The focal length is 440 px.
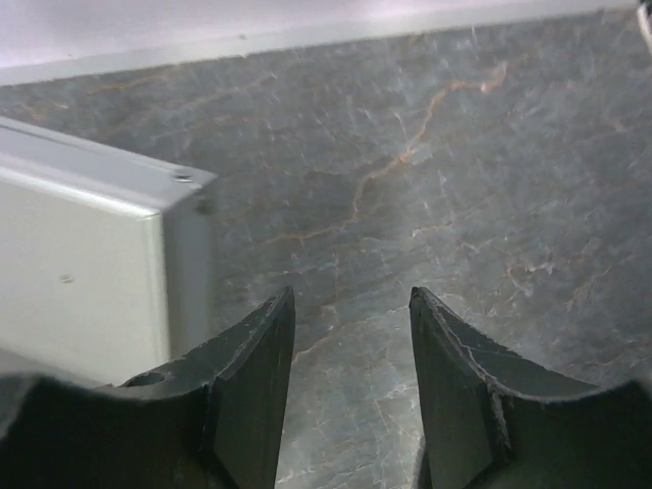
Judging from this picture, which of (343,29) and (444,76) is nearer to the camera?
(444,76)

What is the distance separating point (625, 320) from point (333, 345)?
0.740ft

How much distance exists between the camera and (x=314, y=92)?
15.62 inches

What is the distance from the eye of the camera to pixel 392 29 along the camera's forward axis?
40.0 centimetres

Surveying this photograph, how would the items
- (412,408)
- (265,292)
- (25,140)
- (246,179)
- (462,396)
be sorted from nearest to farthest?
(462,396) < (25,140) < (412,408) < (265,292) < (246,179)

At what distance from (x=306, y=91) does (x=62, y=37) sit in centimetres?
23.7

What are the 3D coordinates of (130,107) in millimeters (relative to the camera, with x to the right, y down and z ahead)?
(-180, -127, 420)

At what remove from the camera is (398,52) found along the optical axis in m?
0.394

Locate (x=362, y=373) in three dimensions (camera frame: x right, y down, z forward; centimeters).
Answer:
(2.9, 10.0, 34.0)

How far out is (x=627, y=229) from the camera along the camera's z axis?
13.14 inches

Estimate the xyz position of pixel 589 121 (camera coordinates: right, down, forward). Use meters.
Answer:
(0.223, -0.104, 0.356)

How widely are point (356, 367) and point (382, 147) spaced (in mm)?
184

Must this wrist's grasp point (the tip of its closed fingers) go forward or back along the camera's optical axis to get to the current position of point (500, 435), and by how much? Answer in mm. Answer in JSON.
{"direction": "back", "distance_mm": 98}

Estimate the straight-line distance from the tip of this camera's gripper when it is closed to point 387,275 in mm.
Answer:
208

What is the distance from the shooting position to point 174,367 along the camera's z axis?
8.3 centimetres

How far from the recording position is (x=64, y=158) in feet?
0.547

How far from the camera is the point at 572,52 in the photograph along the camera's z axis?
0.371 meters

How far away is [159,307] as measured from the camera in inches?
6.70

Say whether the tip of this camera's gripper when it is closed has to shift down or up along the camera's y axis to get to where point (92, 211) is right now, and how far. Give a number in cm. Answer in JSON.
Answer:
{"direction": "up", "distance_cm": 2.9}

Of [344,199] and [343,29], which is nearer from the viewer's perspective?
[344,199]

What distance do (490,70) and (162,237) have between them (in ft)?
1.100

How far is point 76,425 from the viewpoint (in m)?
0.039

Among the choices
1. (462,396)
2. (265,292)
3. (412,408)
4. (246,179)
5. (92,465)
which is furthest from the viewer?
(246,179)

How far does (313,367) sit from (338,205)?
13.3 centimetres

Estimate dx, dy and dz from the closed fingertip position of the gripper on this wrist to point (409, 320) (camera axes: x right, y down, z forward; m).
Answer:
(0.057, 0.043, 0.194)

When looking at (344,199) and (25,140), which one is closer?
(25,140)

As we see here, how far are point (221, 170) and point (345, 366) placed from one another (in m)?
0.199
